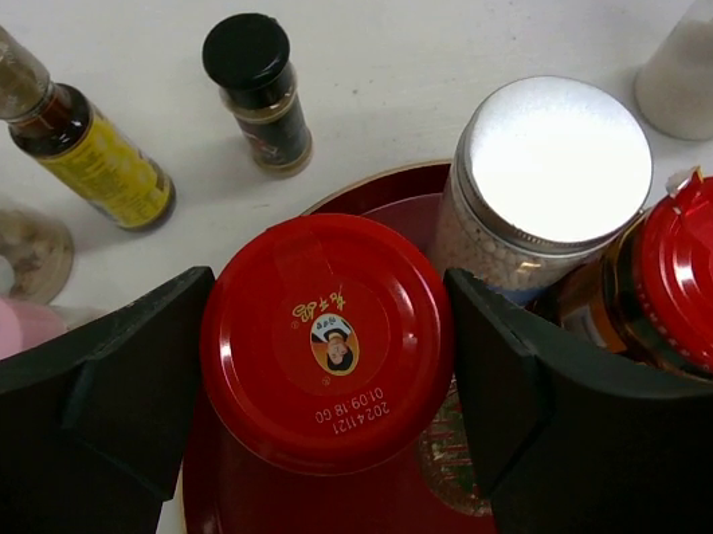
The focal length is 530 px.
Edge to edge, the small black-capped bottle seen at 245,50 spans 1.4 in.
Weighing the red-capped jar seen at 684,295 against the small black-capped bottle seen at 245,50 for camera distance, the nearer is the red-capped jar.
